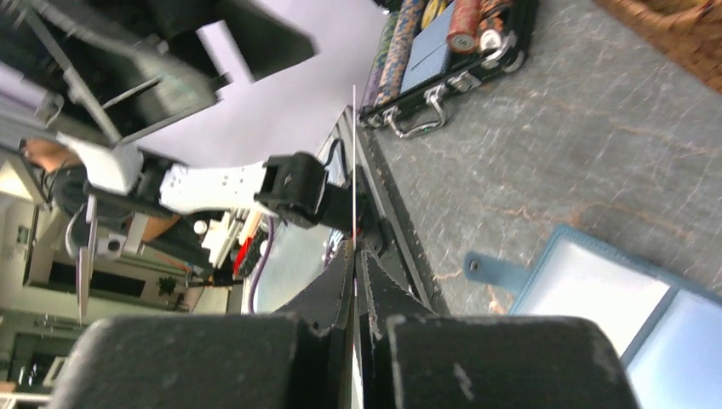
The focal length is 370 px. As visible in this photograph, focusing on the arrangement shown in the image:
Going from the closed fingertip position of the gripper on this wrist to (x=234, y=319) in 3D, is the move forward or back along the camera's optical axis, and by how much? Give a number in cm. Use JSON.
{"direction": "back", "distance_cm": 11.5}

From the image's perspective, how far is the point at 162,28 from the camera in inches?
9.94

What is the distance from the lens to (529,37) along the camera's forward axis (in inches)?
14.08

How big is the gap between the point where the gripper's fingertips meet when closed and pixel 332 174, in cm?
55.8

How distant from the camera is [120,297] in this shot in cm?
505.2

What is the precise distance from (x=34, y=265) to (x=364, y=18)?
6021mm

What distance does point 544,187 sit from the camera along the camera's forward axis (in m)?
0.295

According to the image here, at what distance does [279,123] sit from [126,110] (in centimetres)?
56.7

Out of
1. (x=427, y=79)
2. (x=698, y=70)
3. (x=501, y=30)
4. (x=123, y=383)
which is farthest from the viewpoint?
(x=427, y=79)

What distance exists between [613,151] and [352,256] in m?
0.231

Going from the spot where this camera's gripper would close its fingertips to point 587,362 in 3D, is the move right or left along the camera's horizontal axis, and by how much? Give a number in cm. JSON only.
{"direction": "right", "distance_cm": 2.1}

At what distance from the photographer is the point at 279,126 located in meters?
0.776

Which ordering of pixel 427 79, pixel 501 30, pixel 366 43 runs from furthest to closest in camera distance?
pixel 366 43
pixel 427 79
pixel 501 30

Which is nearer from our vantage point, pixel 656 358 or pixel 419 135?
pixel 656 358

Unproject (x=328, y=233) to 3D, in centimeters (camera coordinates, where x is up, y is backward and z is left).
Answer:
(-4.7, -63.8, 5.4)

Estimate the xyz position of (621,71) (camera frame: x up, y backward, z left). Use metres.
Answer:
(0.100, -0.270, -0.194)

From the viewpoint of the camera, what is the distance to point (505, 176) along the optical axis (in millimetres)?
334

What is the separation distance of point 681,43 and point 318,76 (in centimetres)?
61.4

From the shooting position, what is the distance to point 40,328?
470.0 cm

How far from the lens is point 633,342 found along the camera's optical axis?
0.200 metres

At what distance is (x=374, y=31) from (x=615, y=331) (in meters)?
0.624

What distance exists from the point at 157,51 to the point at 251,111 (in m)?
0.570

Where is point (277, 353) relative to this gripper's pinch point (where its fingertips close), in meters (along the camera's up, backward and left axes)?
(0.004, 0.117, 0.006)

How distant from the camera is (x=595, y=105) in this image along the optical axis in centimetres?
27.9

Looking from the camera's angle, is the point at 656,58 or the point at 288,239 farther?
the point at 288,239

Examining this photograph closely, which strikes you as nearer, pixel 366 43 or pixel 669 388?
pixel 669 388

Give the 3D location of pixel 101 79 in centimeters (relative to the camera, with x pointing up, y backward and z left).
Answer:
(7.2, -20.8, 14.7)
